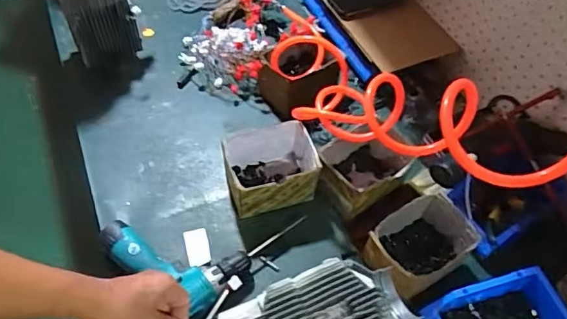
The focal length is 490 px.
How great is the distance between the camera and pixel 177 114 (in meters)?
1.005

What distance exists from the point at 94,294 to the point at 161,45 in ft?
2.391

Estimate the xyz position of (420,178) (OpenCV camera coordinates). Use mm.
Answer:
(248, 35, 903)

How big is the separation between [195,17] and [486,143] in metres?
0.717

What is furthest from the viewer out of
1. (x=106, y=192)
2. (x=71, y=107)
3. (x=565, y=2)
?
(x=71, y=107)

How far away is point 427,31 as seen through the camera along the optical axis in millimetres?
997

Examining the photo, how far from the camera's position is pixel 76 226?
189.8cm

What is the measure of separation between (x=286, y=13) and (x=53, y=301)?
2.603 feet

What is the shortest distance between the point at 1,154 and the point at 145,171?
131.6 cm

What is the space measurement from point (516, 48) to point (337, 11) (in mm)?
369

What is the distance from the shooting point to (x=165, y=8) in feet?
3.807

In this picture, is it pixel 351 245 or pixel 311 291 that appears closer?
pixel 311 291

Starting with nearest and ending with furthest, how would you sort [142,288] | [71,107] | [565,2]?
[142,288]
[565,2]
[71,107]

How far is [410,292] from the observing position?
729 millimetres

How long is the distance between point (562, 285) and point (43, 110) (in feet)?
5.797

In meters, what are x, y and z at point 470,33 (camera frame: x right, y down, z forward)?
(0.358, -0.243, 0.964)

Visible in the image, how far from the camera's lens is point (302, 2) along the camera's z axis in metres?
1.204

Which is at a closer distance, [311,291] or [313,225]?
[311,291]

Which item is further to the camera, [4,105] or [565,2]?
[4,105]

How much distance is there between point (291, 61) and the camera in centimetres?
103.1

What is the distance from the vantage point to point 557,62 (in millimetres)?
811

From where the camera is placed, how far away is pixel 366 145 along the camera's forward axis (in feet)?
3.052

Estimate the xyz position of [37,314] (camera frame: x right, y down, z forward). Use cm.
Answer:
(-23.7, 14.9, 46.4)
